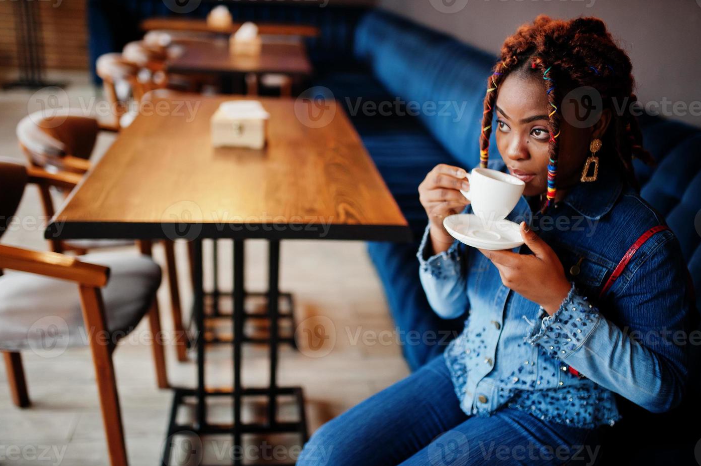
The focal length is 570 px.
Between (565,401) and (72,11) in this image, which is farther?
(72,11)

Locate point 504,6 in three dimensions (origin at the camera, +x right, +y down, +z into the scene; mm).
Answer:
(861, -1269, 3220)

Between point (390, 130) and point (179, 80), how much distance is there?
208 centimetres

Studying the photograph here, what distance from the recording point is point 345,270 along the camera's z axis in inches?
112

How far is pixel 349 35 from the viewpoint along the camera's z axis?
6304 mm

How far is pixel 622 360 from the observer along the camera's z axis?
0.87 metres

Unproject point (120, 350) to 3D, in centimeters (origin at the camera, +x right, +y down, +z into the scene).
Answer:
(-86, 44, 214)

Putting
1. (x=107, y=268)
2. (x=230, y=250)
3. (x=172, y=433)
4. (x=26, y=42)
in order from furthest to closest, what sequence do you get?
(x=26, y=42)
(x=230, y=250)
(x=172, y=433)
(x=107, y=268)

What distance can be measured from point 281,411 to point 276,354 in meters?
0.32

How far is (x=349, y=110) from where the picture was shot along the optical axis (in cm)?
388

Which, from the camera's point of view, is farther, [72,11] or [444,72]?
[72,11]

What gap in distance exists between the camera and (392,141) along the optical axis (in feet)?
10.5

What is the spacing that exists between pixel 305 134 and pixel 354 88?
2.67m

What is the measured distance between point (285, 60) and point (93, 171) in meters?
2.32

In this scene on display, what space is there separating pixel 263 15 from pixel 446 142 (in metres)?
4.08

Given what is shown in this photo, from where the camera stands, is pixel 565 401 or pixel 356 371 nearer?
pixel 565 401

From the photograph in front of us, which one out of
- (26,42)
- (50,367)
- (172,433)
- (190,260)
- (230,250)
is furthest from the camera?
(26,42)

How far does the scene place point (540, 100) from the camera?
0.91 meters

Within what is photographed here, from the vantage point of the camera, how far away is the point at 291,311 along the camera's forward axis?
7.82 ft

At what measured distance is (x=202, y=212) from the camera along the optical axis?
125cm

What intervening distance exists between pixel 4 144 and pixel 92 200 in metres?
3.71

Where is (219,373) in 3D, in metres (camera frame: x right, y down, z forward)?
(-0.47, 0.51, 2.06)

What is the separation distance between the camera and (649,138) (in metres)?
1.48
